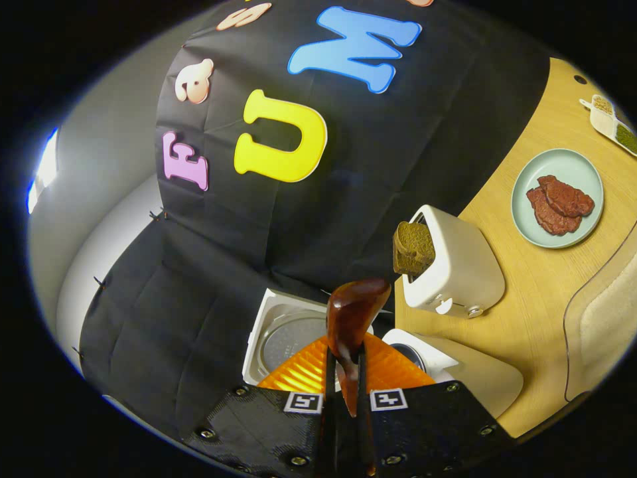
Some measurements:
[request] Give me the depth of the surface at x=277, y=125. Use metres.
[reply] 0.574
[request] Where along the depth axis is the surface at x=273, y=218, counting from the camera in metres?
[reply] 0.855
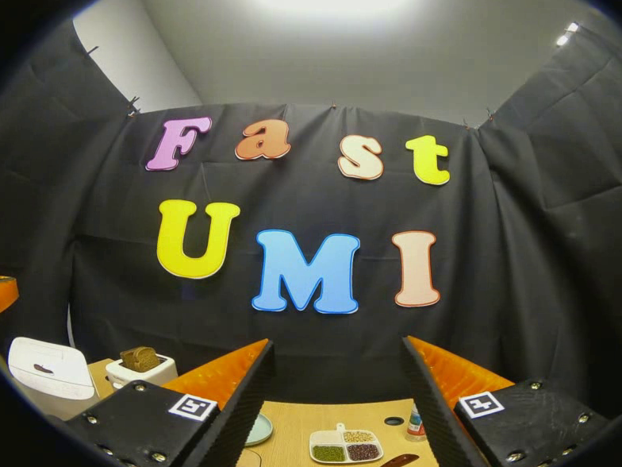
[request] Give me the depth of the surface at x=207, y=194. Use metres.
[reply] 0.942
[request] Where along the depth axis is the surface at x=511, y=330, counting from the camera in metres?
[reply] 0.589
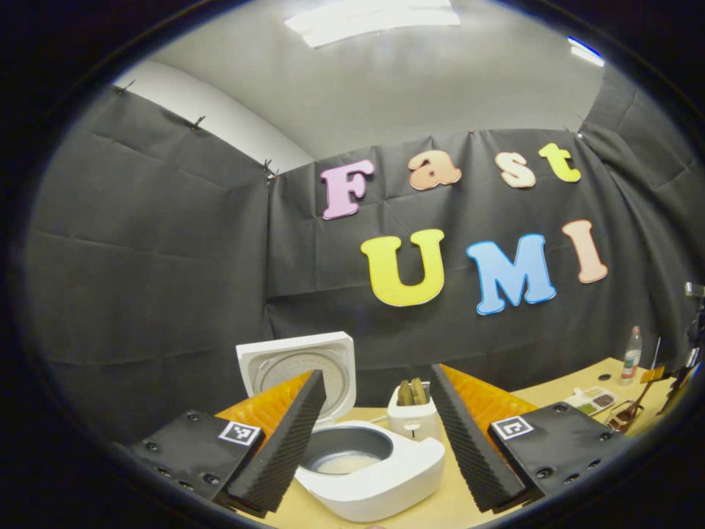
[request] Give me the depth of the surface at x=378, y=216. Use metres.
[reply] 1.040
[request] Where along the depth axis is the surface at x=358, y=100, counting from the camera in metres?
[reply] 1.984
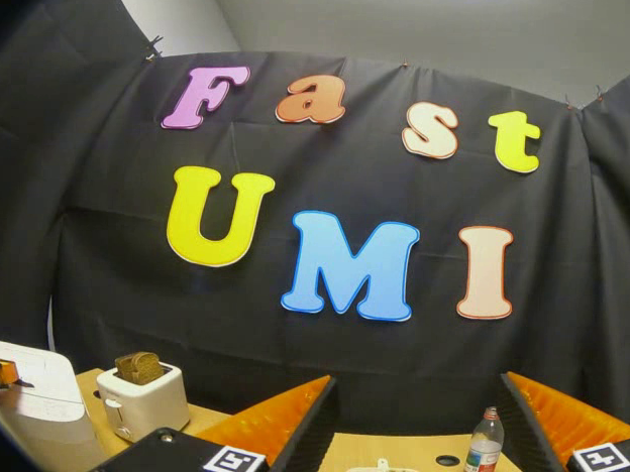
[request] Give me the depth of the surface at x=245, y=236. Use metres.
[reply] 0.940
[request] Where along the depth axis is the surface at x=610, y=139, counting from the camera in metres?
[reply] 0.710
